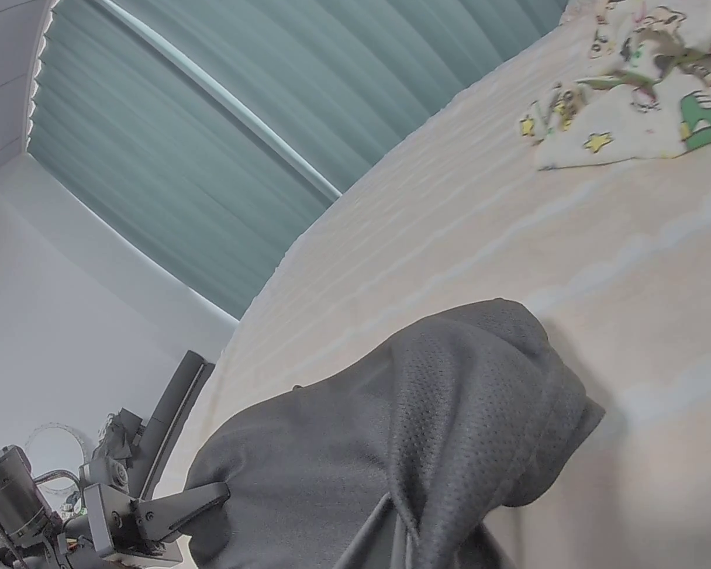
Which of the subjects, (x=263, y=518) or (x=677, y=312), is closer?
(x=677, y=312)

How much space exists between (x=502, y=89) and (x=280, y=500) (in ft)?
2.567

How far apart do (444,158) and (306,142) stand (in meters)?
1.266

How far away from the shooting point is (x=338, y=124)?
4.847ft

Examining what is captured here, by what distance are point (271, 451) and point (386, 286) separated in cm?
19.9

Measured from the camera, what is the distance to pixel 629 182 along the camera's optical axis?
5.61 inches

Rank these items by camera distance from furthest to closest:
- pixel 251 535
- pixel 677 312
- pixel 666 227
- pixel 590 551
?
pixel 251 535
pixel 666 227
pixel 677 312
pixel 590 551

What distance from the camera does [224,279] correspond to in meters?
2.376

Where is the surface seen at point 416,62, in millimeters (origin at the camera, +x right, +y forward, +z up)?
(229, 1208, 1006)

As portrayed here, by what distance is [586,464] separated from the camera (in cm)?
7.8

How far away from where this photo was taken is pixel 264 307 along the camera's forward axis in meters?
0.952

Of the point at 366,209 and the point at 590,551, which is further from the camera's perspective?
the point at 366,209

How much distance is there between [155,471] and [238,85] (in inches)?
92.24

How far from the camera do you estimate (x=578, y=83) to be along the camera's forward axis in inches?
7.85

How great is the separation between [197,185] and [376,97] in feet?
4.008

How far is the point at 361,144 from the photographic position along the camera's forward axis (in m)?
1.518

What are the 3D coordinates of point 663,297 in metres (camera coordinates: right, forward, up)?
(0.132, 0.090, 0.000)

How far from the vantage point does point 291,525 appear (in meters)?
0.139

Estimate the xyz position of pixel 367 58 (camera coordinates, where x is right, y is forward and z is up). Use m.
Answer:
(0.014, 1.246, 1.029)

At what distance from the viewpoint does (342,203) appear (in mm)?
1112

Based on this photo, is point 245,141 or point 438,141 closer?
point 438,141

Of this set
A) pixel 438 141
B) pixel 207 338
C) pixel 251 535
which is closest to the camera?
pixel 251 535

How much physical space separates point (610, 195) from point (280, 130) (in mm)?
1685
